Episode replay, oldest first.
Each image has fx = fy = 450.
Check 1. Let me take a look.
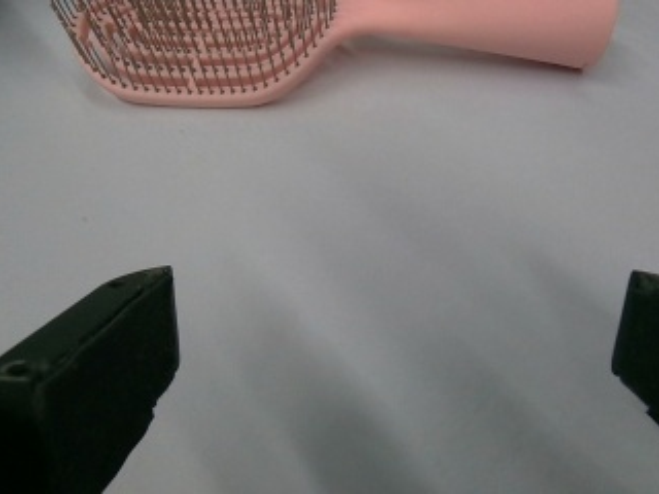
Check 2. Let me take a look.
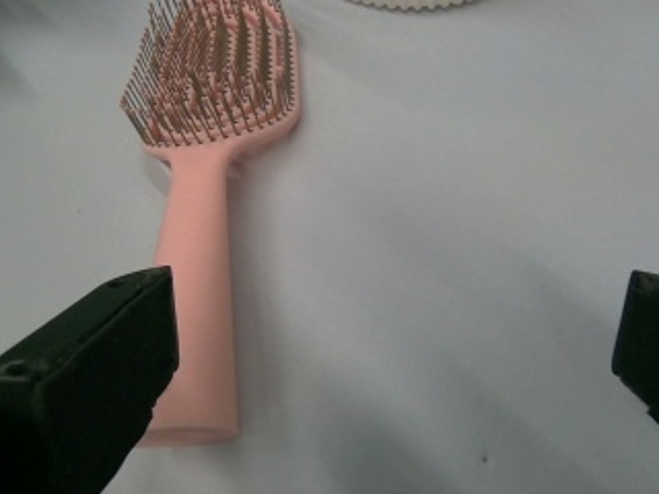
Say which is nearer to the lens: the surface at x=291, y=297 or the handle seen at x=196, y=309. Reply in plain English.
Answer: Looking at the surface at x=291, y=297 and the handle seen at x=196, y=309, the camera sits closer to the handle seen at x=196, y=309.
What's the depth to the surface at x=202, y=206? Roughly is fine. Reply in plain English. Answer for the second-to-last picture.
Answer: The surface at x=202, y=206 appears at a camera distance of 166 millimeters.
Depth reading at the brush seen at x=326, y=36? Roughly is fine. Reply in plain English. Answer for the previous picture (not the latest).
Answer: From the lens, the brush seen at x=326, y=36 is about 180 millimeters away.
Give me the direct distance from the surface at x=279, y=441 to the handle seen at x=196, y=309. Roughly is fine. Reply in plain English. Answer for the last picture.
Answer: Going straight from the surface at x=279, y=441 to the handle seen at x=196, y=309 covers 44 millimeters.
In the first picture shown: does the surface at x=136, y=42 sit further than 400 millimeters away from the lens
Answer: No
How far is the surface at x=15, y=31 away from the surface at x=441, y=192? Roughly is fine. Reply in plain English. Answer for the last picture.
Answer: In the real scene, the surface at x=15, y=31 and the surface at x=441, y=192 are separated by 290 millimeters, point to point.
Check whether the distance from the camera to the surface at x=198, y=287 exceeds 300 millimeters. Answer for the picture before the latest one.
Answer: No
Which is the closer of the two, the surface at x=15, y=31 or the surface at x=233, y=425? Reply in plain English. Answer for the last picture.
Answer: Out of the surface at x=15, y=31 and the surface at x=233, y=425, closest to the camera is the surface at x=233, y=425.
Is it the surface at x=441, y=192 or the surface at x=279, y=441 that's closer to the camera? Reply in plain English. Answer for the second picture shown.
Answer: From the camera's viewpoint, the closer of the surface at x=441, y=192 and the surface at x=279, y=441 is the surface at x=279, y=441.
